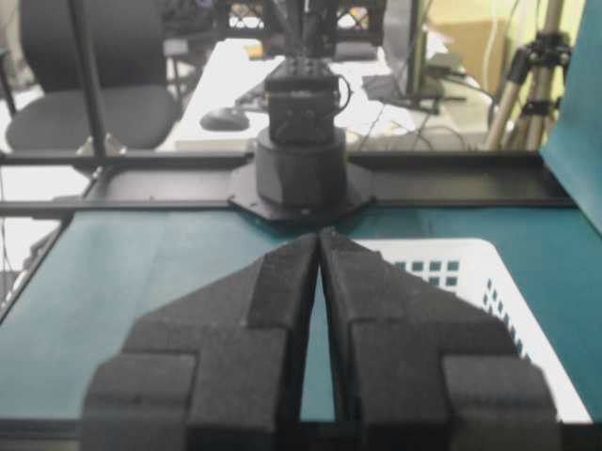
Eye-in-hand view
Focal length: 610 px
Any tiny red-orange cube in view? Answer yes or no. No.
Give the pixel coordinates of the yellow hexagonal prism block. No yellow hexagonal prism block visible.
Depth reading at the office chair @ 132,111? 1.92 metres.
